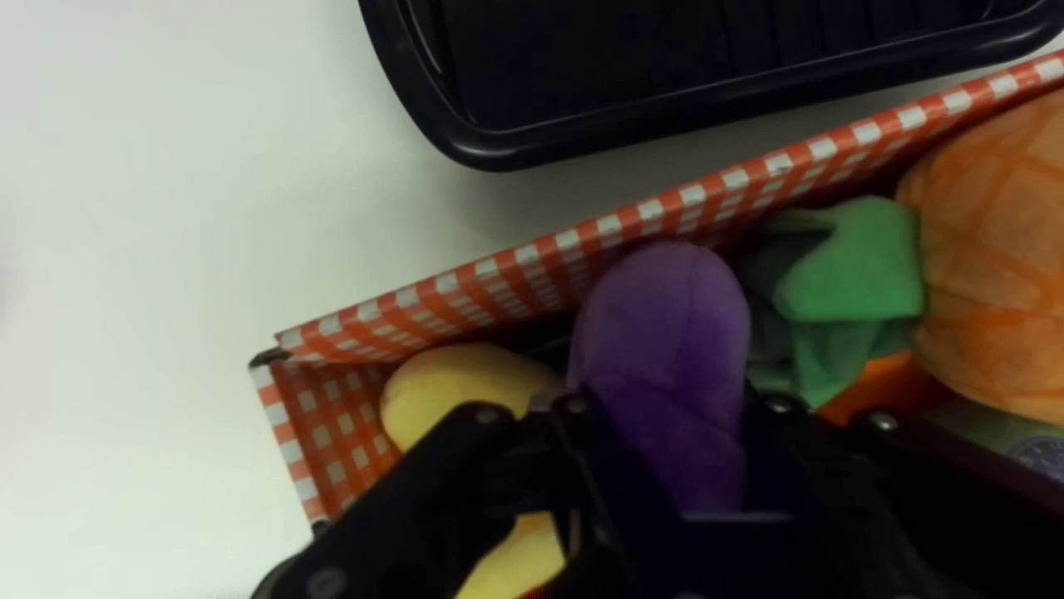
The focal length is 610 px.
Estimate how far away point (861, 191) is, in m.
0.183
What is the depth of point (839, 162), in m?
0.147
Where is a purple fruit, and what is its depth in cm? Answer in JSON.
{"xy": [665, 325], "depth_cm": 13.8}
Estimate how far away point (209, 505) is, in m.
0.267
